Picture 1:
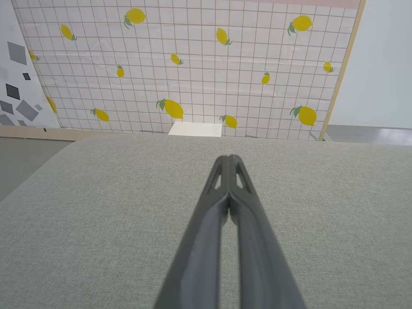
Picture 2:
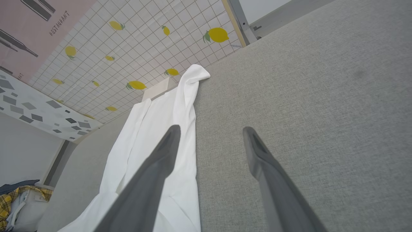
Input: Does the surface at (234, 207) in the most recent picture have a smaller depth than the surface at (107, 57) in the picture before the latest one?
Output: yep
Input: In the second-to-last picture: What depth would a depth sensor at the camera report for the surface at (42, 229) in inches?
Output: 10.4
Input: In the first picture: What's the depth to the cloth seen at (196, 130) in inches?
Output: 35.1
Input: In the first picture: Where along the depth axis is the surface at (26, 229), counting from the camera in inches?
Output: 10.5
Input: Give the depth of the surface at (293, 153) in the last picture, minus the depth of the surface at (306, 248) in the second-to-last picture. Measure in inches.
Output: -1.9
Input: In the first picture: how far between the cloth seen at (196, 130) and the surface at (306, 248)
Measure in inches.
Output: 28.1
